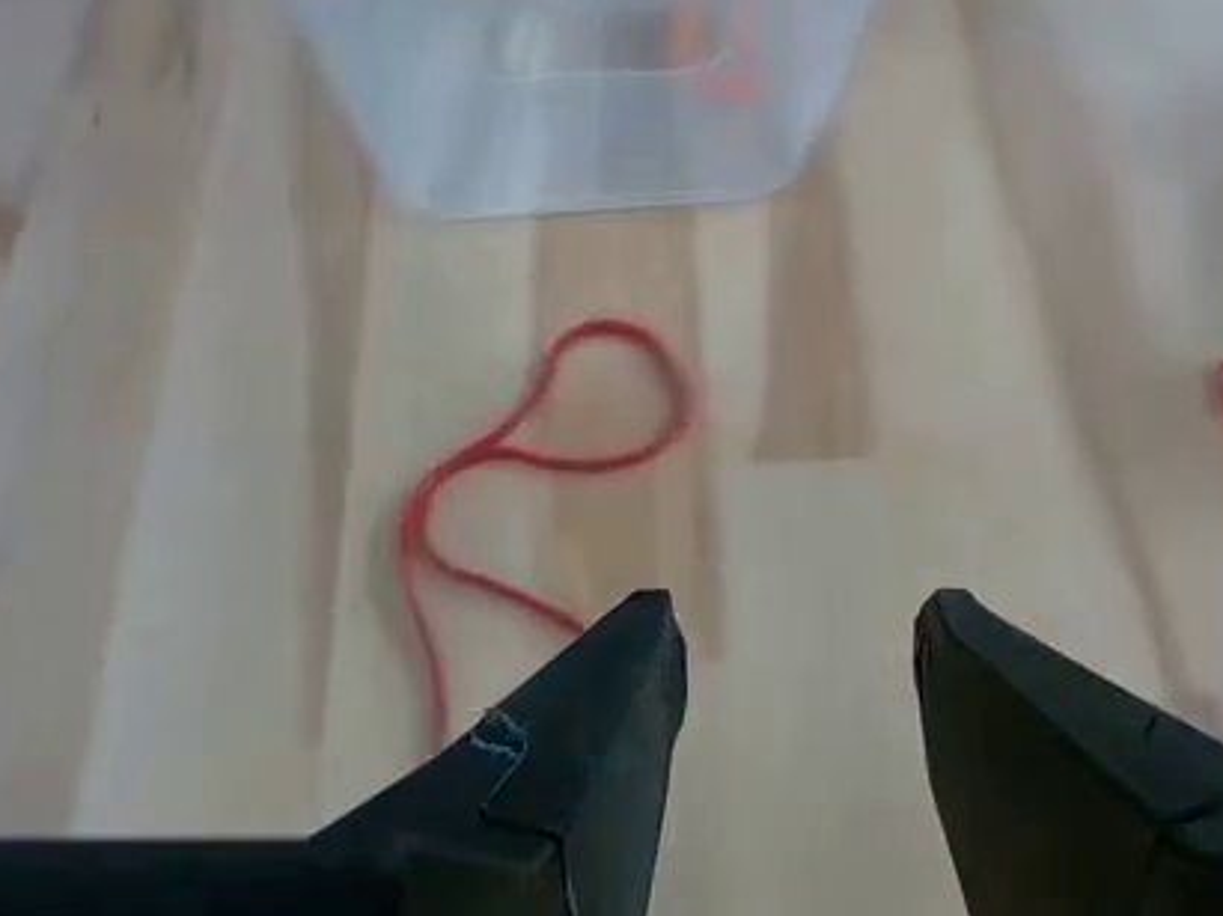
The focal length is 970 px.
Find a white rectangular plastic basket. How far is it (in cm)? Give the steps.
Position in the image: (563, 81)
Endpoints: (331, 81), (843, 81)
Size in the image = 843 - 331 = 512 px
Real size: about 12.5 cm
Depth = focal length * real size / size in the image = 970 * 12.5 / 512 = 23.7 cm
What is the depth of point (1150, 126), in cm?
30.5
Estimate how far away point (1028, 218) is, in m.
0.283
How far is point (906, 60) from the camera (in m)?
0.310
